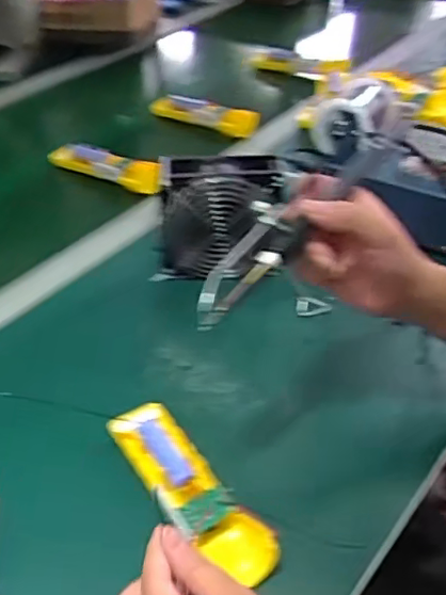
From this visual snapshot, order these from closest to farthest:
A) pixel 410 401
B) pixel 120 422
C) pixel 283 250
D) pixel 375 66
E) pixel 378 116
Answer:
pixel 283 250 → pixel 120 422 → pixel 410 401 → pixel 378 116 → pixel 375 66

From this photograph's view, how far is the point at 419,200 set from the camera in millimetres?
644

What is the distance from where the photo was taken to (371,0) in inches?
53.69

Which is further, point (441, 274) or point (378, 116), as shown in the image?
point (378, 116)

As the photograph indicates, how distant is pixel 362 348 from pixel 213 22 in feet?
3.015

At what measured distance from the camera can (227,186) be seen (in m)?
0.592

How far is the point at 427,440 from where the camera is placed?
0.515 metres

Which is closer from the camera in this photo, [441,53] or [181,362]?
[181,362]

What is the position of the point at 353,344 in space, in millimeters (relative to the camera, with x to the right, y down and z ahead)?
(118, 44, 579)

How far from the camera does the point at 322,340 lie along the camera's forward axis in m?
0.585

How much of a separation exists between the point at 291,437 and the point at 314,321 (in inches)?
5.23

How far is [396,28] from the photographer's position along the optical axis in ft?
4.616

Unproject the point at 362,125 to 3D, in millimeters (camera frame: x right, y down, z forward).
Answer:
(142, -176, 665)

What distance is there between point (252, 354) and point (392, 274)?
17.6 cm

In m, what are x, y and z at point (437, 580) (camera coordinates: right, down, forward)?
(0.175, 0.232, 0.517)

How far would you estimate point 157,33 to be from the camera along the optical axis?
118.2 centimetres

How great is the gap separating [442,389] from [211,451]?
206 mm

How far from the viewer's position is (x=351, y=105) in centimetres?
65.9

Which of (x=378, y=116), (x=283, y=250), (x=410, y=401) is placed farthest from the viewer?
(x=378, y=116)

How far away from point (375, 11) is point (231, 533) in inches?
49.27

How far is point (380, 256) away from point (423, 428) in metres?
0.174

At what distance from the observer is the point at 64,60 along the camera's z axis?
3.541ft

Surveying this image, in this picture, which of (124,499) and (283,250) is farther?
(124,499)
